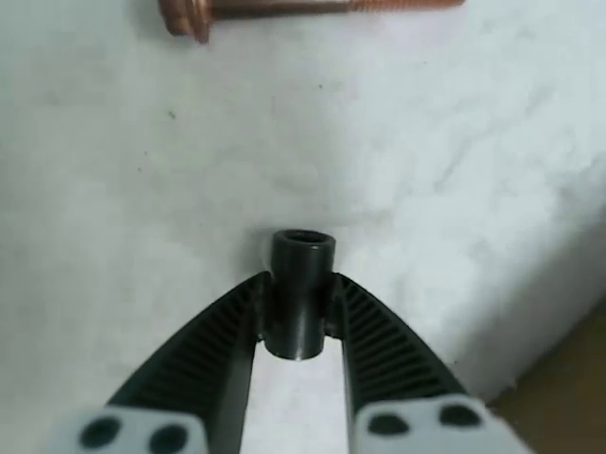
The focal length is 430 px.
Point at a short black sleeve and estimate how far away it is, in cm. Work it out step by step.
Location: (301, 303)
Edge pixels: (288, 358), (309, 230)
Apparent size = √((309 - 288)² + (358 - 230)²) = 130 px
True size ≈ 3.9 cm
Distance = focal length · true size / apparent size = 430 · 3.9 / 130 = 12.9 cm
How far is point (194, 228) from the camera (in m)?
0.142
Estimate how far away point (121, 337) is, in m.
0.152
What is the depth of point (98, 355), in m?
0.153
